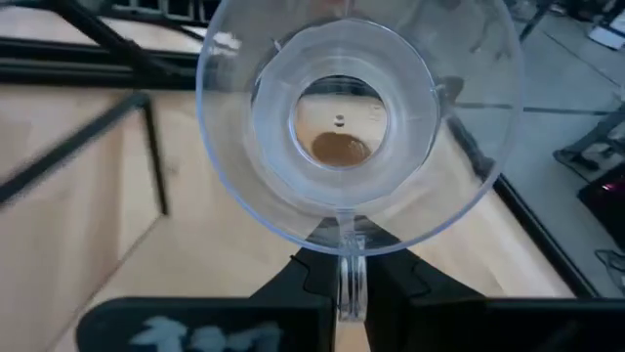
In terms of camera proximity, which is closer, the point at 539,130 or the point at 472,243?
the point at 472,243

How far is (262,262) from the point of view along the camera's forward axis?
282 mm

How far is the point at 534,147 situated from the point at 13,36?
280.6cm

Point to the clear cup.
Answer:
[356,116]

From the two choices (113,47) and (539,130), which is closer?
(113,47)

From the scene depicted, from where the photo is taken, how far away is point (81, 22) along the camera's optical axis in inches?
13.94

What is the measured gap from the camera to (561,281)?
1.424ft

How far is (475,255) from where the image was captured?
41.9 cm

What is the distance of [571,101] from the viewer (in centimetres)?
299.1

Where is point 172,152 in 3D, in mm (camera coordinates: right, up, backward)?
(-175, 31, -387)

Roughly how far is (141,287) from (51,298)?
87mm

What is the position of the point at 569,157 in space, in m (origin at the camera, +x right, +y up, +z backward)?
(1.933, 0.145, -2.357)

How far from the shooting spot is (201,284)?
256 mm

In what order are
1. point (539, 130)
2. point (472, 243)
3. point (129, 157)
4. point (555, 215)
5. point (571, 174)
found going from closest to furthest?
1. point (129, 157)
2. point (472, 243)
3. point (555, 215)
4. point (571, 174)
5. point (539, 130)

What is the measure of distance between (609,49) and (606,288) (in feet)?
12.377

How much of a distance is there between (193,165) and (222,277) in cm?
16.9

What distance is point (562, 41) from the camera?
12.577 feet

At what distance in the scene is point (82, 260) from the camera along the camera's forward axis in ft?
0.928
